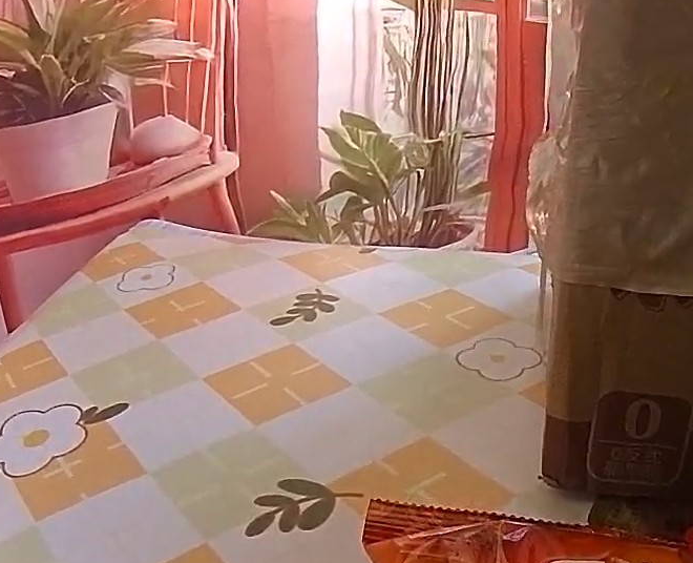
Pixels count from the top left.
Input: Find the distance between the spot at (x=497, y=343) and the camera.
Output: 41.2 cm.
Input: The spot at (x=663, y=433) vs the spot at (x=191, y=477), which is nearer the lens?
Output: The spot at (x=663, y=433).
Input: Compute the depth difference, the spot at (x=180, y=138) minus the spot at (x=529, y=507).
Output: 58.9 cm.
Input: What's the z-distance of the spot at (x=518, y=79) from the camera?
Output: 113.8 cm.
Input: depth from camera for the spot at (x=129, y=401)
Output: 38.6 cm.
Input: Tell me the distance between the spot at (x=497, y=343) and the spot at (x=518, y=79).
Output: 82.0 cm.
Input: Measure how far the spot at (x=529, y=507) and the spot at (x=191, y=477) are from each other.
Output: 14.5 cm.
